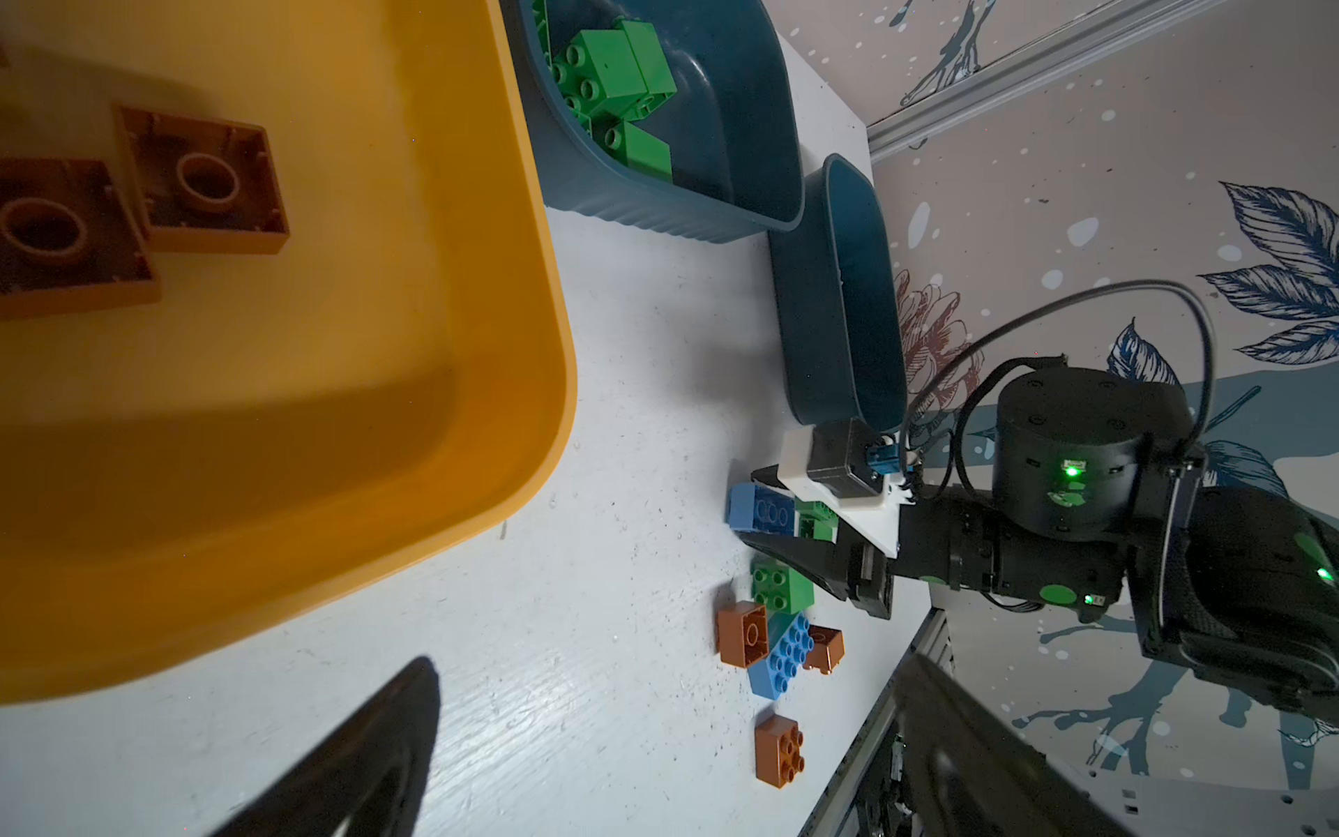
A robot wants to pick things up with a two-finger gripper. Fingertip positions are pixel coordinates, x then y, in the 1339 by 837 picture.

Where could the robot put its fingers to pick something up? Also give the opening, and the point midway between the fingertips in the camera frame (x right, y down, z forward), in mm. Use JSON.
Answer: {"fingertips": [[715, 691], [748, 580]], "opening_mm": 75, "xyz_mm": [46, 147, 332]}

